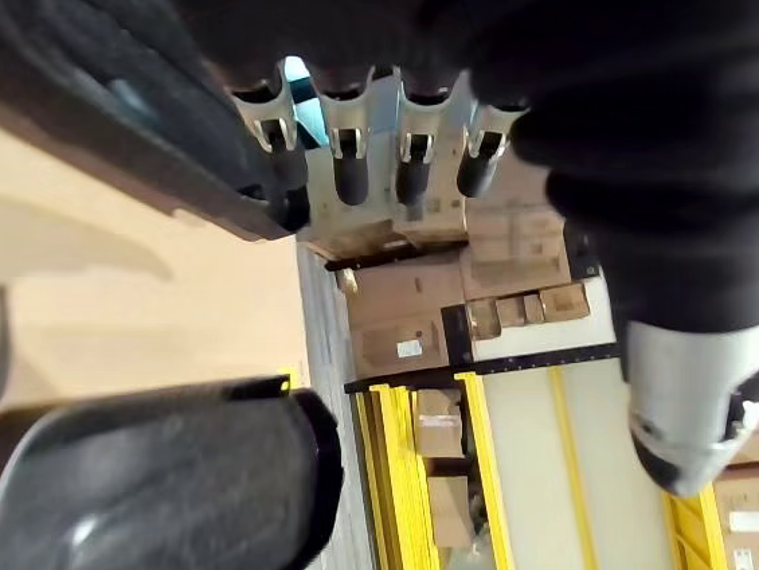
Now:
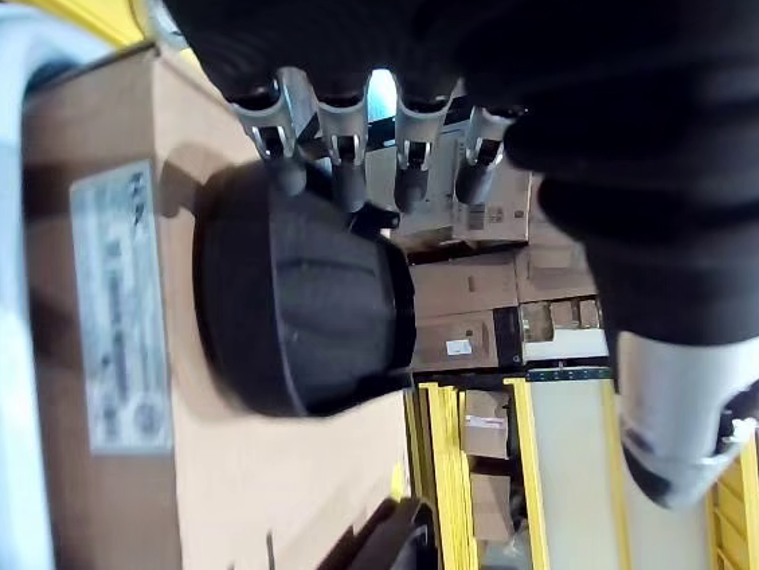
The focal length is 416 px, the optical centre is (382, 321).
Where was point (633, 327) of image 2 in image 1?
on the gripper
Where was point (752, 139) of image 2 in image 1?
on the gripper
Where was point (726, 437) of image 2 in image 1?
on the gripper
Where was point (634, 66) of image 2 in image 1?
on the gripper
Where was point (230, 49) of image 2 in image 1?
on the gripper
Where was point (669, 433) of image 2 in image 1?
on the gripper
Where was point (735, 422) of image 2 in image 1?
on the gripper
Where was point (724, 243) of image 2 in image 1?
on the gripper
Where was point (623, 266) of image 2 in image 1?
on the gripper
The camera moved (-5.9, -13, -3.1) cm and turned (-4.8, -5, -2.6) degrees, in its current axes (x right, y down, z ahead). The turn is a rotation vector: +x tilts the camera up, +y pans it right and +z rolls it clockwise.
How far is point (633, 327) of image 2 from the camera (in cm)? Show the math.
Same point in image 1: it moves with the camera, so can't triangulate
Estimated depth ~ 8.0 cm
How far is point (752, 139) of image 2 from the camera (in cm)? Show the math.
Same point in image 1: it moves with the camera, so can't triangulate
Estimated depth ~ 5.5 cm
